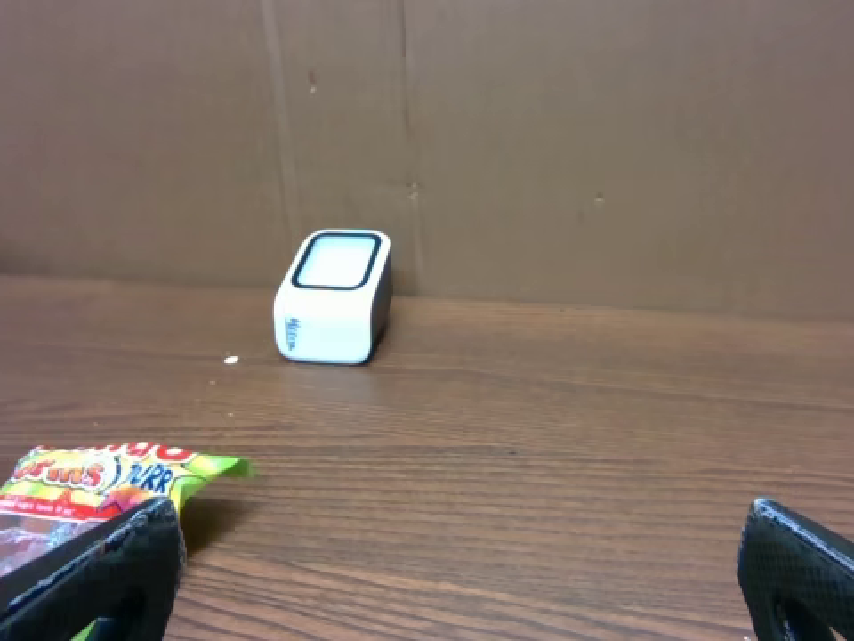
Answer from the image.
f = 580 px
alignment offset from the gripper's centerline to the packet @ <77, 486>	left 20.7 centimeters, down 14.1 centimeters
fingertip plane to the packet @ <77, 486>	17.1 centimeters
